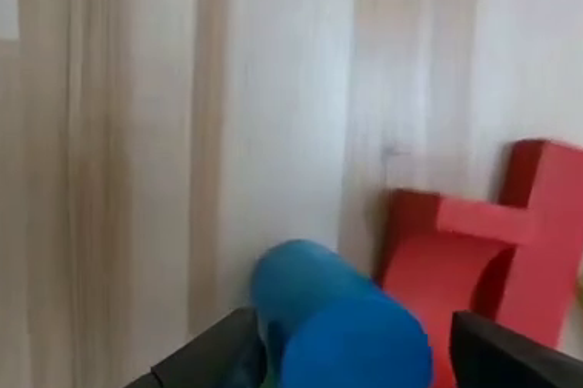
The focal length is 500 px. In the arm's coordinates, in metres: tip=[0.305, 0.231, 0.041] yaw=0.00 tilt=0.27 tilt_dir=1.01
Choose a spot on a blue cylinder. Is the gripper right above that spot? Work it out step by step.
Blue cylinder: pixel (346, 341)
Where the gripper would land: (360, 329)
Gap right in the image ≈ -0.007 m
Gap up in the image ≈ 0.003 m
Image right, in the arm's axes = (cos(yaw), sin(yaw)) = (cos(0.00), sin(0.00)) = (1.000, 0.000)
Image up, in the arm's axes = (-sin(yaw), cos(yaw)) = (0.000, 1.000)
Move = gap right × image right + gap up × image up = -0.007 × (1.000, 0.000) + 0.003 × (0.000, 1.000) = (-0.007, 0.003) m
Target = tip + move = (0.305, 0.231) + (-0.007, 0.003) = (0.298, 0.234) m
Length of the move = √((-0.007)² + 0.003²) = 0.008 m
Lined up (within 0.02 m)? 0.008 < 0.02, so yes
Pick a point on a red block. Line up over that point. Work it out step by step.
Red block: pixel (483, 257)
Where the gripper would land: (360, 329)
Gap right in the image ≈ 0.045 m
Gap up in the image ≈ 0.010 m
Image right, in the arm's axes = (cos(yaw), sin(yaw)) = (cos(0.00), sin(0.00)) = (1.000, 0.000)
Image up, in the arm's axes = (-sin(yaw), cos(yaw)) = (0.000, 1.000)
Move = gap right × image right + gap up × image up = 0.045 × (1.000, 0.000) + 0.010 × (0.000, 1.000) = (0.045, 0.010) m
Target = tip + move = (0.305, 0.231) + (0.045, 0.010) = (0.350, 0.241) m
Length of the move = √(0.045² + 0.010²) = 0.046 m
Lined up before moving (within 0.02 m)? 0.046 ≥ 0.02, so no
